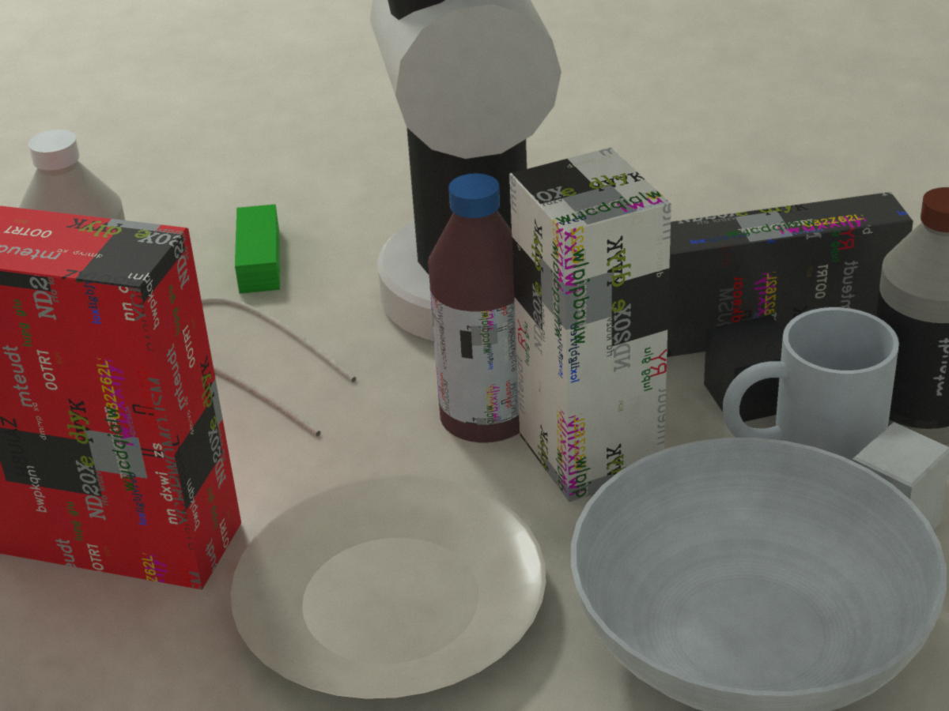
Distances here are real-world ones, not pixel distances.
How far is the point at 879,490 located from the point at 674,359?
23.0cm

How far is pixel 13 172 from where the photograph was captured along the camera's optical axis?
1.35 meters

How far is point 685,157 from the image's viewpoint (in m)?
1.31

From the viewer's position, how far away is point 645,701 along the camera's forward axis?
2.790ft

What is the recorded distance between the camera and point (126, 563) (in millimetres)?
938

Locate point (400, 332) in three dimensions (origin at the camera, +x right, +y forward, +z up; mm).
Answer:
(-52, 1132, 16)

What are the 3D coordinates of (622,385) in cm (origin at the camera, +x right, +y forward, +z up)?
(8.7, 94.4, -1.8)

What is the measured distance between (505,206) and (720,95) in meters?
0.39

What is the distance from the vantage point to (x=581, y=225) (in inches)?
34.18

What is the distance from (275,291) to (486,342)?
0.836ft

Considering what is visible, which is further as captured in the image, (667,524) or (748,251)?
(748,251)

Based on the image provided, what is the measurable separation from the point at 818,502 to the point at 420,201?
349 mm

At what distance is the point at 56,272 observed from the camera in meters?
0.82

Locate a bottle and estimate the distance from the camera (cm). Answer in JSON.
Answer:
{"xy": [475, 315], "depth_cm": 97.1}

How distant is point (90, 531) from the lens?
930 millimetres

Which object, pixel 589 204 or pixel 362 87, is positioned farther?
pixel 362 87

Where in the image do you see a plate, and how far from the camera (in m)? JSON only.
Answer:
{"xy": [388, 587], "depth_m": 0.922}

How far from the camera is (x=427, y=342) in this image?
112.1 cm

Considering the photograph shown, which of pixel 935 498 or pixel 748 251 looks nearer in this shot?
pixel 935 498
